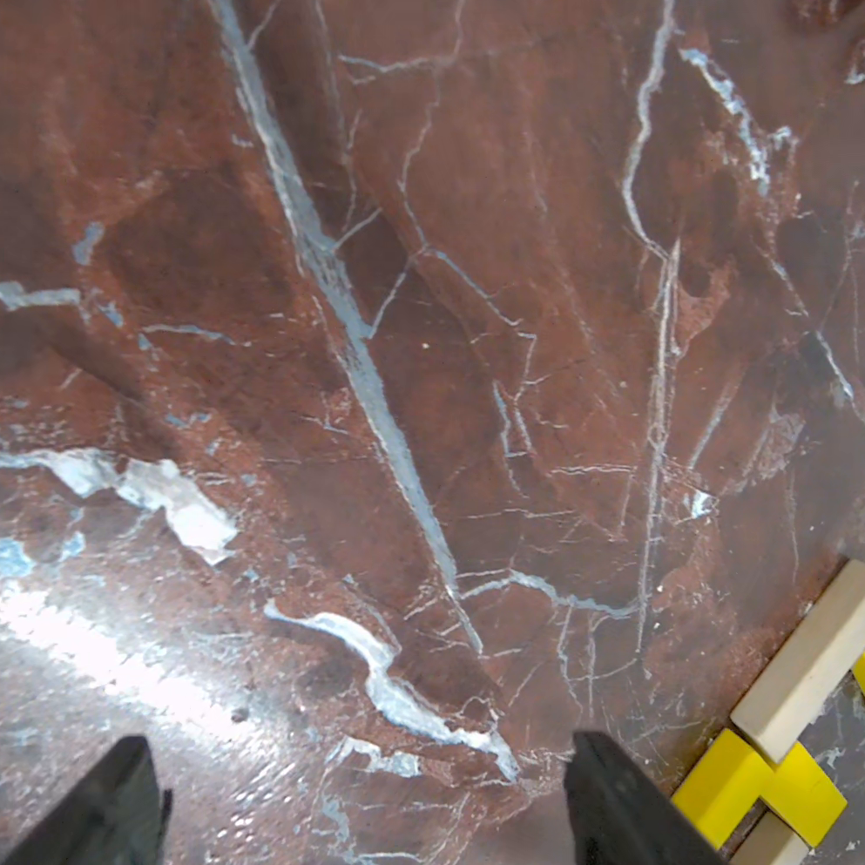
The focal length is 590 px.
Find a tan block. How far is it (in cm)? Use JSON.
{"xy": [787, 695], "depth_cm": 25.5}
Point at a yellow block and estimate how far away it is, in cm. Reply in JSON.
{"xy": [718, 794], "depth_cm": 25.5}
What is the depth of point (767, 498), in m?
0.231
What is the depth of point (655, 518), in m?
0.207
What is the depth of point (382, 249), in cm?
14.0
